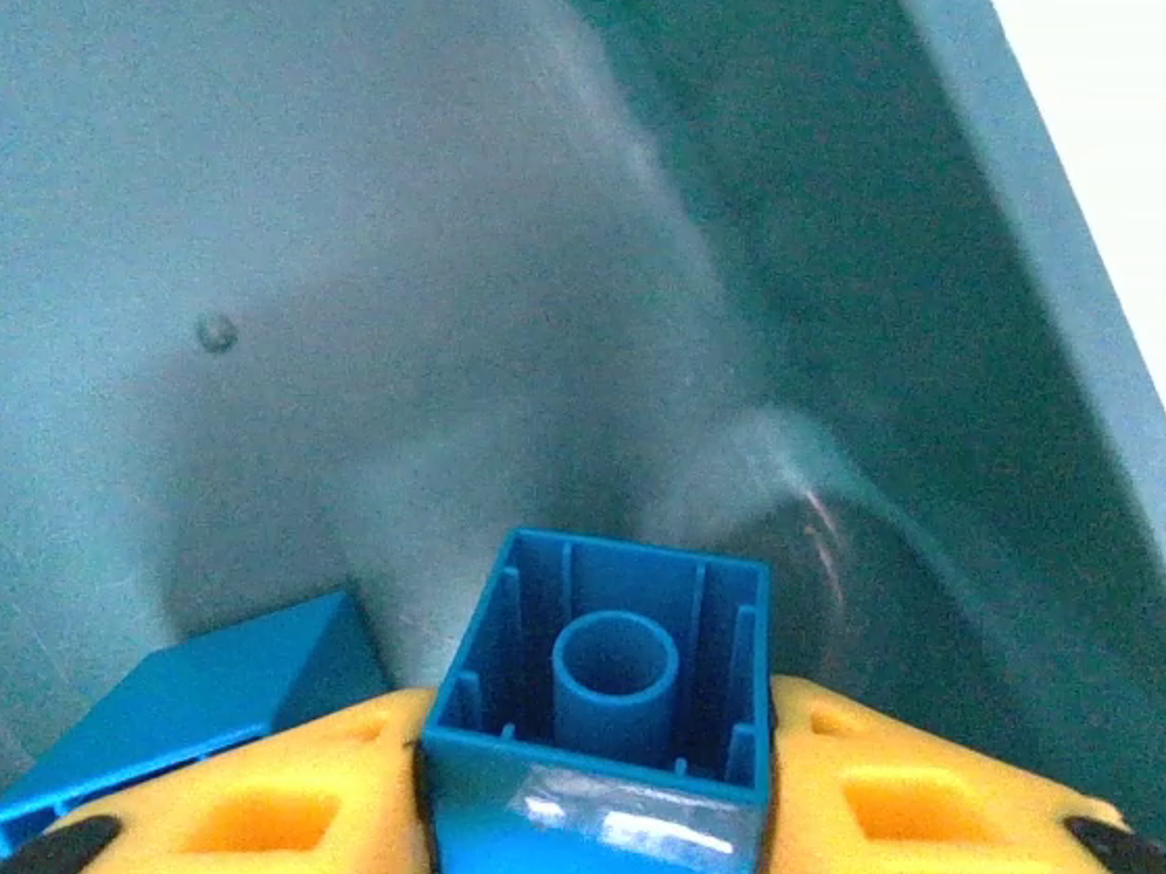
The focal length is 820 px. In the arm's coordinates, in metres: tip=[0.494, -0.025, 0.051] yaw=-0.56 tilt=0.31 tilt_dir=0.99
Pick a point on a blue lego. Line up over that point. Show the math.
Blue lego: pixel (599, 733)
Where the gripper would land: (594, 729)
Offset right in the image ≈ 0.000 m
Offset up in the image ≈ 0.005 m
Image right, in the arm's axes = (cos(yaw), sin(yaw)) = (cos(-0.56), sin(-0.56)) = (0.847, -0.531)
Image up, in the arm's axes = (-sin(yaw), cos(yaw)) = (0.531, 0.847)
Move = offset right × image right + offset up × image up = 0.000 × (0.847, -0.531) + 0.005 × (0.531, 0.847) = (0.003, 0.004) m
New position = tip + move = (0.494, -0.025) + (0.003, 0.004) = (0.497, -0.021) m
Length of the move = √(0.003² + 0.004²) = 0.005 m
Already lined up (within 0.02 m)? 0.005 < 0.02, so yes
